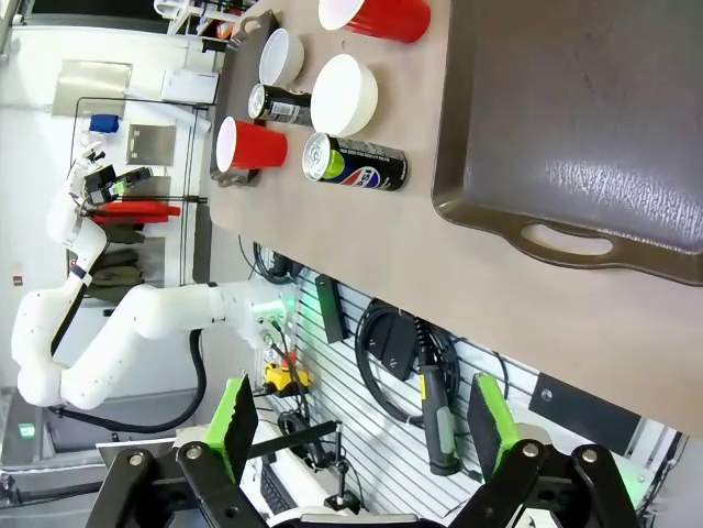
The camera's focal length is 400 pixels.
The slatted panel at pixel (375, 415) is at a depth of 75 centimetres.
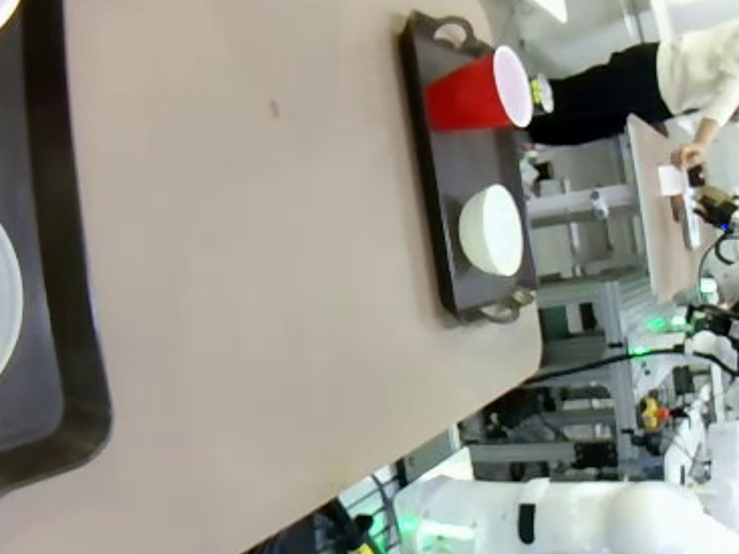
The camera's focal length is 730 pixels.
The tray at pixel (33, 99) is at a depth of 42 centimetres.
